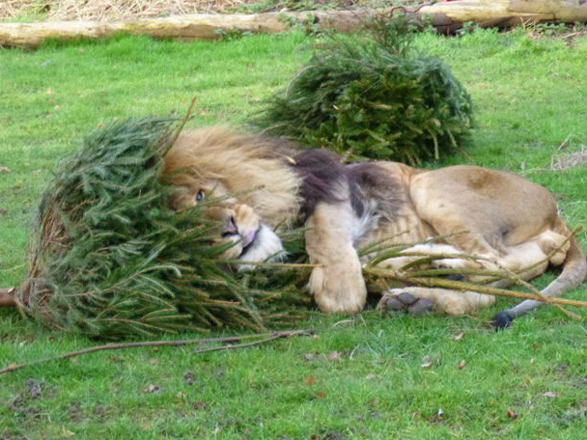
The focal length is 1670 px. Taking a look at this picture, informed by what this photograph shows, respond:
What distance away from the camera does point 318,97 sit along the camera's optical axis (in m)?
15.4

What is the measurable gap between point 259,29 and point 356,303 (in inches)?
636

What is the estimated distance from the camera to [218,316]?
9.46 m

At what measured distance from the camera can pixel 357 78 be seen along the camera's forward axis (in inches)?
610

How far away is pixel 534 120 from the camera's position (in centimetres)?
1867

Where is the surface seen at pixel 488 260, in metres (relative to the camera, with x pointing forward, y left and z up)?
(9.64, -1.12, -0.23)

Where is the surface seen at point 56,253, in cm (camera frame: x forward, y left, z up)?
(929, 132, -19)

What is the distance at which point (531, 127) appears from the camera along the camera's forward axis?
1817cm

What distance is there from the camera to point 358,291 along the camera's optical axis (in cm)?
969

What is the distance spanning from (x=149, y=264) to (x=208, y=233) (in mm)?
440

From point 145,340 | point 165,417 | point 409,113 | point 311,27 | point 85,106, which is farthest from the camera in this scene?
point 311,27

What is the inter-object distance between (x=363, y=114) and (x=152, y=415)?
7.63m

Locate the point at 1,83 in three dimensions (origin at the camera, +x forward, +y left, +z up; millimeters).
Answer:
(23134, 4047, 1893)

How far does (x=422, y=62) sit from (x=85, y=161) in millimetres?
6860

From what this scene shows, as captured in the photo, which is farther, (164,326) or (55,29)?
(55,29)

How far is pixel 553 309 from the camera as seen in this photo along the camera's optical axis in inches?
372

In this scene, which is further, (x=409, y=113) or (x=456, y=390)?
(x=409, y=113)

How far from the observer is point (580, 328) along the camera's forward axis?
8.92 meters

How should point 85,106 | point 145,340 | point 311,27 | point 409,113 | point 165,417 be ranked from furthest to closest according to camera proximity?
point 311,27 → point 85,106 → point 409,113 → point 145,340 → point 165,417

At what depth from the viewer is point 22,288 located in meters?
9.87

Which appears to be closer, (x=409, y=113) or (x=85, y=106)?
(x=409, y=113)

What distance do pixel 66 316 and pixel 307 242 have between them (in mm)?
1601

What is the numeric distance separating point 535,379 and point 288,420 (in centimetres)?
125
